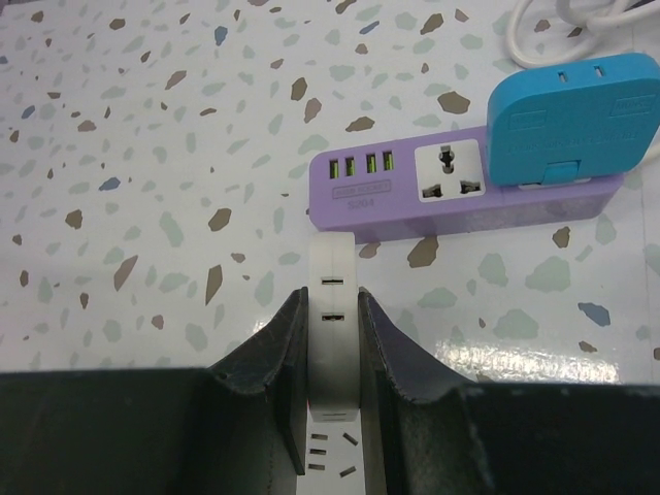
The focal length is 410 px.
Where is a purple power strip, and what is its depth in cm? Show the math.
Pixel: (376, 205)
Edge pixels: (458, 130), (470, 231)
Size in pixels = √((470 − 458)² + (231 − 130)²) = 102 px
Physical size ≈ 5.6 cm
Depth = focal length × physical size ÷ size in pixels = 410 × 5.6 ÷ 102 = 22.5 cm
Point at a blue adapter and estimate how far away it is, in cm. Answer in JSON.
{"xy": [575, 121], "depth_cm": 16.1}
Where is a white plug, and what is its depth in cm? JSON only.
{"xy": [333, 348], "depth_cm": 12.4}
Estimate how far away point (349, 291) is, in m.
0.135
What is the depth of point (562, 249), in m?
0.216
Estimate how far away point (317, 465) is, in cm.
21.4
